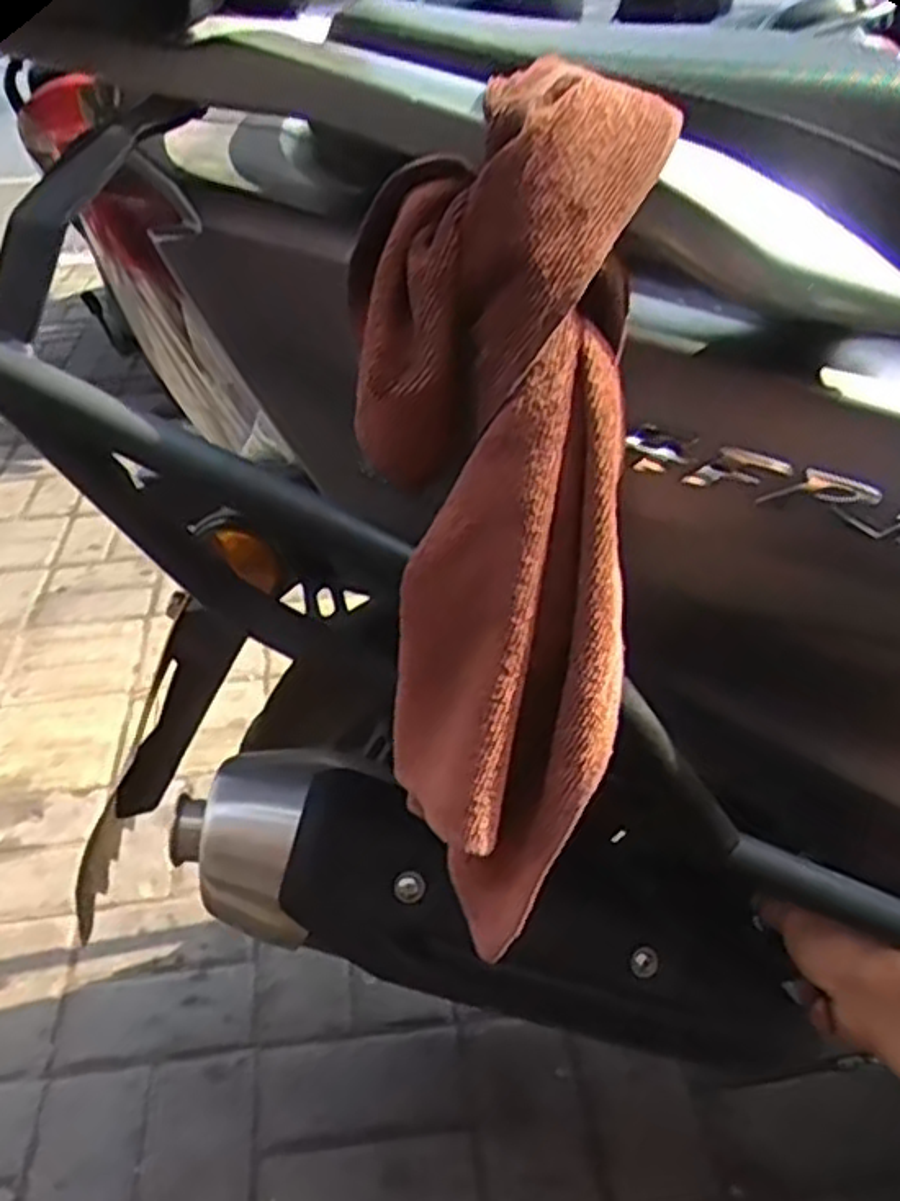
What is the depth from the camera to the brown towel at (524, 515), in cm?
37.6
